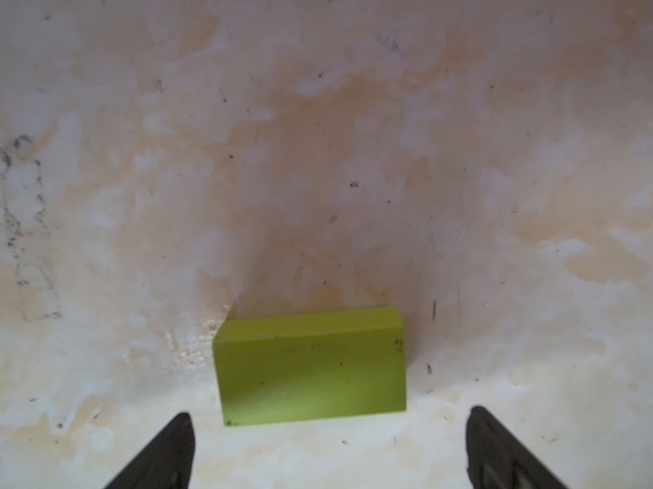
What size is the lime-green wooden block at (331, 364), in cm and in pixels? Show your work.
True size ≈ 5.9 cm
Edge pixels: (217, 374), (405, 358)
Size in pixels = √((405 - 217)² + (374 - 358)²) = 189 px
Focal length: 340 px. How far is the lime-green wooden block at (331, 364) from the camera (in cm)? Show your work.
Depth = focal length · true size / size in pixels = 340 · 5.9 / 189 = 10.6 cm
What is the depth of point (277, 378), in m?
0.106
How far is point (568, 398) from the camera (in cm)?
12.7
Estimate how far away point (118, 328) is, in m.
0.117
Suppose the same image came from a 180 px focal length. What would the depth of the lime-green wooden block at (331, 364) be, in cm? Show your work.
Depth = focal length · true size / size in pixels = 180 · 5.9 / 189 = 5.6 cm
